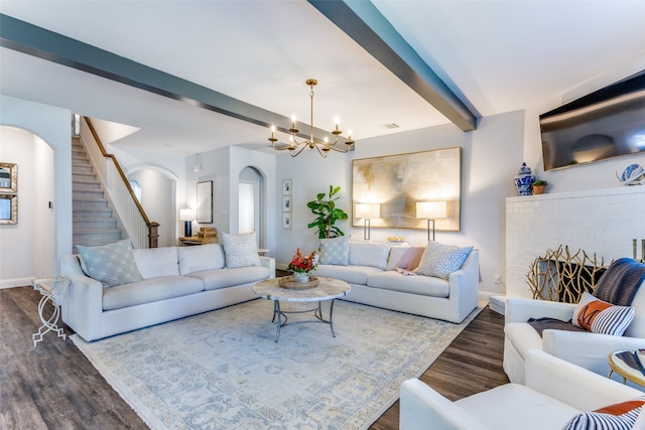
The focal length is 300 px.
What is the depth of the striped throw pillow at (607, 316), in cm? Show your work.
Opposite edges: (575, 308), (629, 325)
Actual size ~ 33.6 cm
Apparent size = sqrt((629 - 575)**2 + (325 - 308)**2) = 57 px
Depth = focal length * actual size / apparent size = 300 * 33.6 / 57 = 176.8 cm
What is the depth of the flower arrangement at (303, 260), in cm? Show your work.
Opposite edges: (288, 264), (317, 264)
Actual size ~ 31.2 cm
Apparent size = 317 - 288 = 29 px
Depth = focal length * actual size / apparent size = 300 * 31.2 / 29 = 322.8 cm
